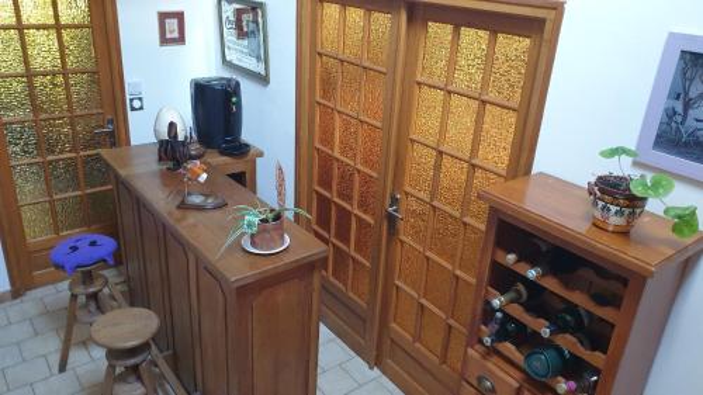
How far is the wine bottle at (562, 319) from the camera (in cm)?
165.7
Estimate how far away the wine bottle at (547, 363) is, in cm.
166.8
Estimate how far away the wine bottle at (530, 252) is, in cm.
176.1
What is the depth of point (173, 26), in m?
3.562
